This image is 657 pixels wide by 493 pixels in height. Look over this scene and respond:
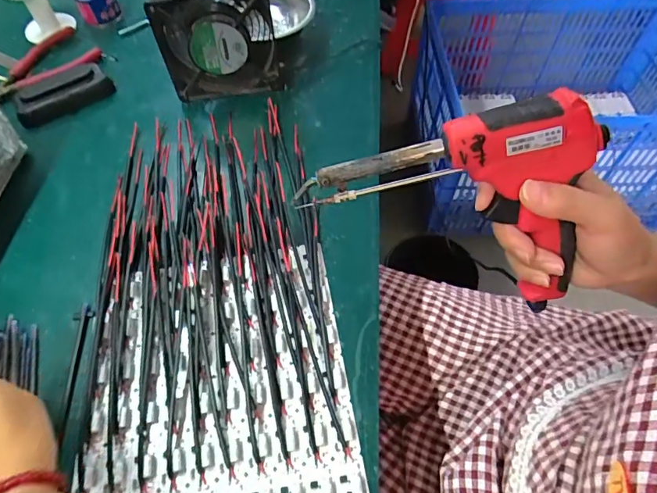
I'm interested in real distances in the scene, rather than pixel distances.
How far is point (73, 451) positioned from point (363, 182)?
27.6 cm

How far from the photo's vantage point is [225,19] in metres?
0.43

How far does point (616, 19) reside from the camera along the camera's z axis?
1.23 m

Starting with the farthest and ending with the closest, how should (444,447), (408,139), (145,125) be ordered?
(408,139), (145,125), (444,447)

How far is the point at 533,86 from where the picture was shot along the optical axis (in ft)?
4.55

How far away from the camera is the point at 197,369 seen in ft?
1.13

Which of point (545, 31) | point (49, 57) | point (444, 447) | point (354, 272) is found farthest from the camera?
point (545, 31)

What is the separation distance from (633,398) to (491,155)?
0.15m

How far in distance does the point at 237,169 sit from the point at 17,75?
0.33 metres

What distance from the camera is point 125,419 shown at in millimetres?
326

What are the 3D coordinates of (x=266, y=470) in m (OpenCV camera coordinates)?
(-0.043, 0.151, 0.309)

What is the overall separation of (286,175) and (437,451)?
299 mm

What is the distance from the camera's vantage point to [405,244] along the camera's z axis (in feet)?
3.44

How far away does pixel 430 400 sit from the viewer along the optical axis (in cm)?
44.4

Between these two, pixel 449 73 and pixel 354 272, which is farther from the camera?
pixel 449 73

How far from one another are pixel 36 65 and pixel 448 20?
98.1cm

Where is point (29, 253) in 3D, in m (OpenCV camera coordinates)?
(-0.280, 0.007, 0.413)

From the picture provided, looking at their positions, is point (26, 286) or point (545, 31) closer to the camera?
point (26, 286)

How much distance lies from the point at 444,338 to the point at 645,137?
82.4 cm

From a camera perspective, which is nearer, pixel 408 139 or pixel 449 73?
pixel 449 73

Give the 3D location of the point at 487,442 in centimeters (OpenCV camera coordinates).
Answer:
(12.8, 15.9, 37.5)

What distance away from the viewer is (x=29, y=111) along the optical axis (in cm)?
48.8

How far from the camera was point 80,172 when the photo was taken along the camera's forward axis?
466 millimetres
